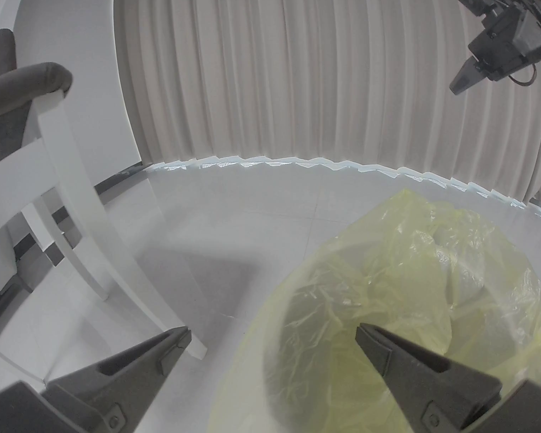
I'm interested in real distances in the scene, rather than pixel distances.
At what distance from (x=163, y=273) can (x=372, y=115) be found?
126.5 cm

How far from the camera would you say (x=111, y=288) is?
0.422 meters

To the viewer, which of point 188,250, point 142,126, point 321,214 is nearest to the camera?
point 188,250

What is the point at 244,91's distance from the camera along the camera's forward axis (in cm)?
110.1

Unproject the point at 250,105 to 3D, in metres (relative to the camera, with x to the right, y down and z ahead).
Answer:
(-0.129, -0.755, 1.157)

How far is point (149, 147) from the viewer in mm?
1544

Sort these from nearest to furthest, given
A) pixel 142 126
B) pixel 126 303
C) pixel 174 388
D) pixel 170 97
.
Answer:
pixel 174 388 → pixel 126 303 → pixel 170 97 → pixel 142 126

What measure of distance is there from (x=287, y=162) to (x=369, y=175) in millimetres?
544

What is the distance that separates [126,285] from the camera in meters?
0.146

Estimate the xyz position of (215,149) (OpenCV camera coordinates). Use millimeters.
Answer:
(-419, -522, 1370)

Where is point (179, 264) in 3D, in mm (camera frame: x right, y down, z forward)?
(-272, 138, 499)

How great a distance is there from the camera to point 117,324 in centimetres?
32.1

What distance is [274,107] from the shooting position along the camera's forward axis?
1094 millimetres

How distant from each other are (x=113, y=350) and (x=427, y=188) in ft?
4.843

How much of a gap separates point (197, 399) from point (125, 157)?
2.007 m

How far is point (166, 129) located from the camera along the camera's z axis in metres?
1.394

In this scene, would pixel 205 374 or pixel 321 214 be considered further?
pixel 321 214

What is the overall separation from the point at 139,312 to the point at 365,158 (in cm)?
131.1

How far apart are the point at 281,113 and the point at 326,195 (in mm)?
681

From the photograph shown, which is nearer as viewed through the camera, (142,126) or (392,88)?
(392,88)

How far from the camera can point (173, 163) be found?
1566 mm

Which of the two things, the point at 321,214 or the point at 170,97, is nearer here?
the point at 321,214

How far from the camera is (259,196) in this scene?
84.2 cm
